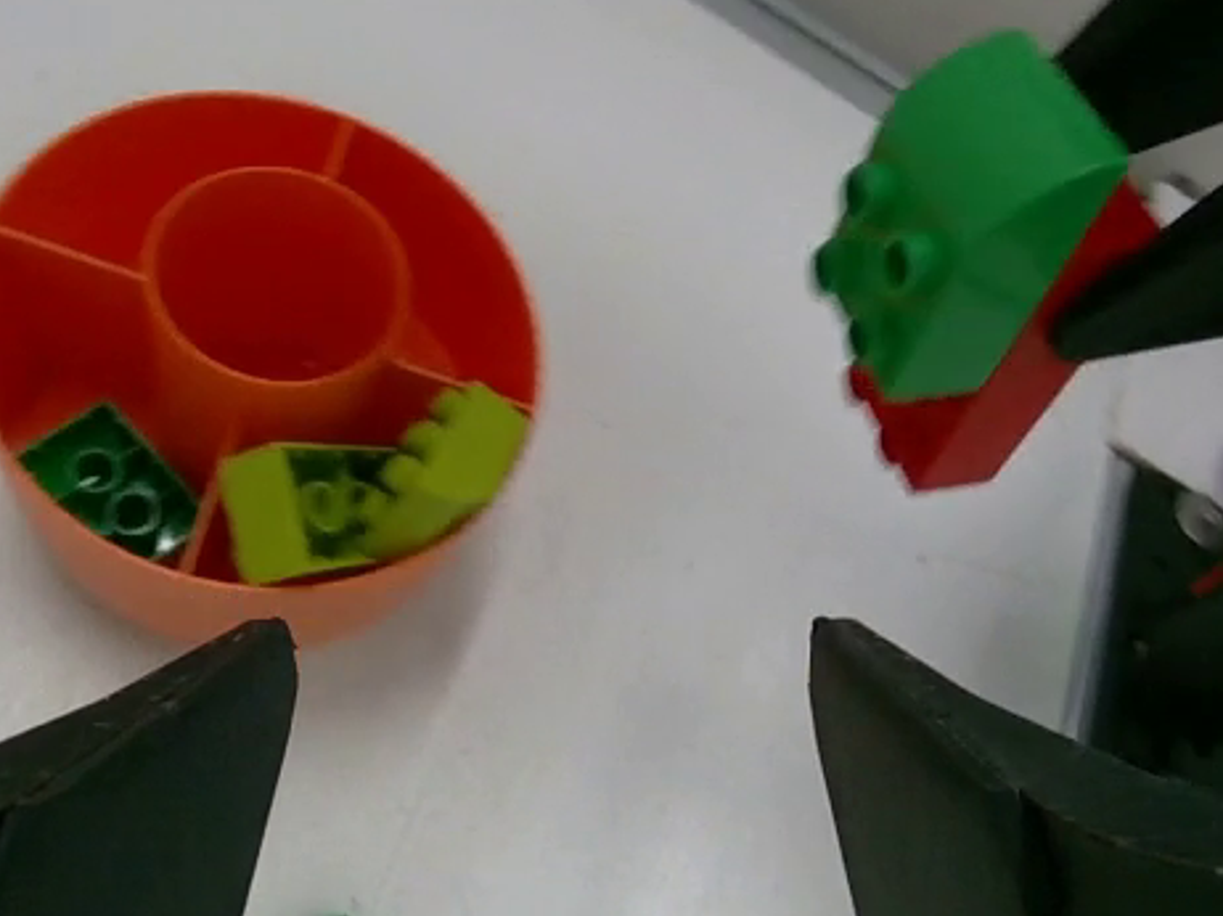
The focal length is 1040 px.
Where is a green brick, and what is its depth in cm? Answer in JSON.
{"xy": [991, 168], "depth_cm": 15.0}
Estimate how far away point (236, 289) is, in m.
0.290
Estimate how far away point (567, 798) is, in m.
0.353
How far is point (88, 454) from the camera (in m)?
0.288
